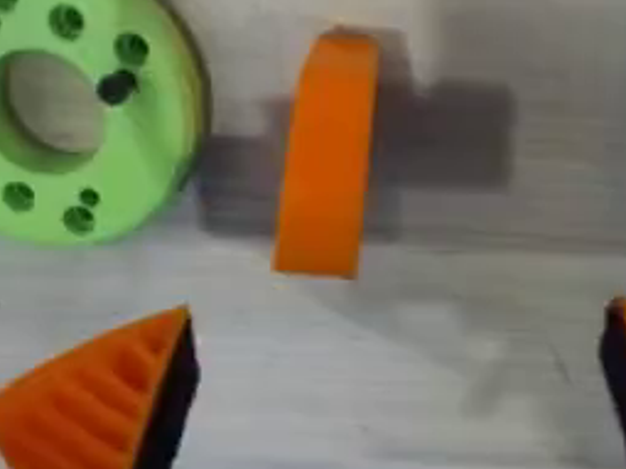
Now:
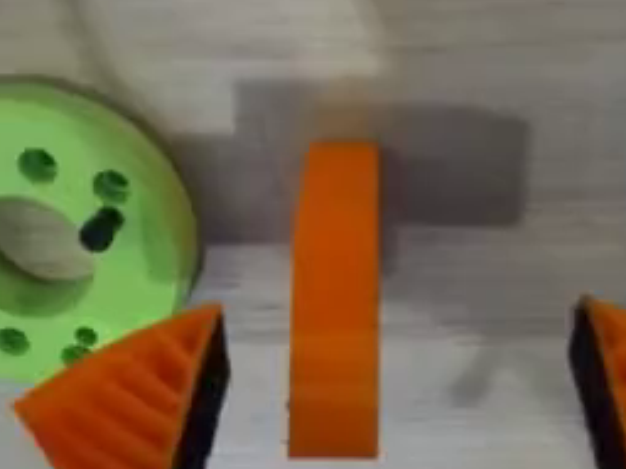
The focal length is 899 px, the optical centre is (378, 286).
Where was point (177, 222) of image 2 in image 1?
[189, 93]
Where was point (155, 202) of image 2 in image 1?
[170, 73]
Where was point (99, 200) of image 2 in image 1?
[118, 61]
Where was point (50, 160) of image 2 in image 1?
[78, 18]
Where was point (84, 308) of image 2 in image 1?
[90, 169]
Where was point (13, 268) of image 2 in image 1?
[28, 131]
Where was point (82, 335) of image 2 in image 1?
[86, 196]
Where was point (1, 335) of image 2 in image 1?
[9, 188]
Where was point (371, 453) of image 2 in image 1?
[353, 273]
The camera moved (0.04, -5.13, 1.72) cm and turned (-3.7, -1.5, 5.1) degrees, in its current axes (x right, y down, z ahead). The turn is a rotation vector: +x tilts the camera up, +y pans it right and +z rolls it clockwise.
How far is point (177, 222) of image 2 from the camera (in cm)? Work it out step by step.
Same point in image 1: (189, 93)
Lens distortion: small
Corrected for the turn = (189, 93) rotated by (3.7, 1.5, -5.1) degrees = (192, 49)
Parallax in y = 49 − 222 = -173 px
Pixels from centre = 49 − 286 = -237 px
Depth = (focal length × move down − pixels from centre × move ahead) ÷ parallax = (899 × (-5.13) − (-237) × 1.72) ÷ (-173) = (-4611.87 − (-407.64)) ÷ (-173) = -4204.23 ÷ (-173) = 24.3 cm
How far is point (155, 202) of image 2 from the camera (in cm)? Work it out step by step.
Same point in image 1: (170, 73)
Lens distortion: small
Corrected for the turn = (170, 73) rotated by (3.7, 1.5, -5.1) degrees = (170, 31)
Parallax in y = 31 − 202 = -171 px
Pixels from centre = 31 − 286 = -255 px
Depth = (focal length × move down − pixels from centre × move ahead) ÷ parallax = (899 × (-5.13) − (-255) × 1.72) ÷ (-171) = (-4611.87 − (-438.6)) ÷ (-171) = -4173.27 ÷ (-171) = 24.4 cm
